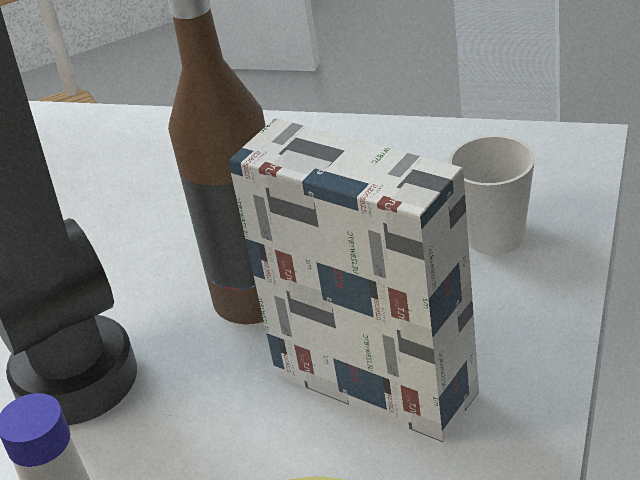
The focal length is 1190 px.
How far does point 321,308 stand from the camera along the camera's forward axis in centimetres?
87.9

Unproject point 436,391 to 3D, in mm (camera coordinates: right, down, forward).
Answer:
(84, 109, 859)

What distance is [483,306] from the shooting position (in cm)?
100.3

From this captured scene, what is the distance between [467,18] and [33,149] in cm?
177.7

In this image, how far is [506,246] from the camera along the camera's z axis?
104.6cm

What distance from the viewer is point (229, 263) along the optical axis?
982mm

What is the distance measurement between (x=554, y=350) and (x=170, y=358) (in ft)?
1.046

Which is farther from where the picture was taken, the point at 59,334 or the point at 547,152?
the point at 547,152

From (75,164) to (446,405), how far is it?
0.554m

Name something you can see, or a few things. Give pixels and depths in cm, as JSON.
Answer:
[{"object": "box", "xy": [361, 272], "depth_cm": 82.6}]

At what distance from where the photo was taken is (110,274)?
43.45 inches

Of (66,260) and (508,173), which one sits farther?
(508,173)

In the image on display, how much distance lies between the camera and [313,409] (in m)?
0.937

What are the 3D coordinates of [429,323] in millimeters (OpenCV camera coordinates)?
(75, 57, 817)

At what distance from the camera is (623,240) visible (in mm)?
2457

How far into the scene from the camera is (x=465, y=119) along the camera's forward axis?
4.015ft

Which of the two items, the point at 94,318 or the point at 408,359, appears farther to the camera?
the point at 94,318

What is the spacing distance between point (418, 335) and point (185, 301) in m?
0.296
